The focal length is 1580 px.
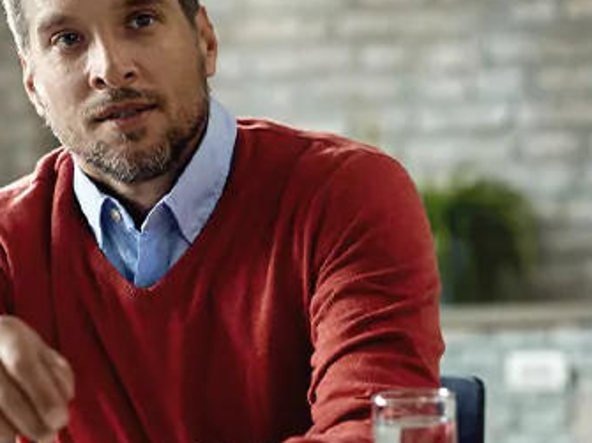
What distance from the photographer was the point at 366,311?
1.61 m

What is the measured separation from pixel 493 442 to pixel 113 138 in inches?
88.7

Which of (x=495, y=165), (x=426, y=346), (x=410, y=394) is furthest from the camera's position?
(x=495, y=165)

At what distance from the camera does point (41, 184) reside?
1.89 m

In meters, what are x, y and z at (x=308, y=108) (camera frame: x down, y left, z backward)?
(-0.29, -0.03, -4.09)

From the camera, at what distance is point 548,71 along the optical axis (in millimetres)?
3963

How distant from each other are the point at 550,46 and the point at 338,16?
1.80 ft

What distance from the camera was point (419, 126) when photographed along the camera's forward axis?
4.04 metres

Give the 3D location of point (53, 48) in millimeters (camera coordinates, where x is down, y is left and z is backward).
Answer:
(-198, 276, -1831)

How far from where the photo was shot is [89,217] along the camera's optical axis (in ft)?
5.95

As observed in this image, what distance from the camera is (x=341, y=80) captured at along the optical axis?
4.07m

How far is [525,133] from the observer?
13.1 feet

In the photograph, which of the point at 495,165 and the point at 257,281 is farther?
the point at 495,165

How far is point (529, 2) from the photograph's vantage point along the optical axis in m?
3.97

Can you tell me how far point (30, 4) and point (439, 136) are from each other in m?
2.29

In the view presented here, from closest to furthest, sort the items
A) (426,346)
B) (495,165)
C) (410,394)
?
(410,394) < (426,346) < (495,165)

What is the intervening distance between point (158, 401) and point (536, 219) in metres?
2.40

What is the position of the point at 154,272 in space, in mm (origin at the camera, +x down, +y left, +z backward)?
(57, 156, -1765)

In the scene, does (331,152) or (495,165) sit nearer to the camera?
(331,152)

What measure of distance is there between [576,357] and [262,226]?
85.7 inches

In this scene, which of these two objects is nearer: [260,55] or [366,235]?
[366,235]

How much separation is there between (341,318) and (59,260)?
14.3 inches

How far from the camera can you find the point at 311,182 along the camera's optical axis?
1.75m
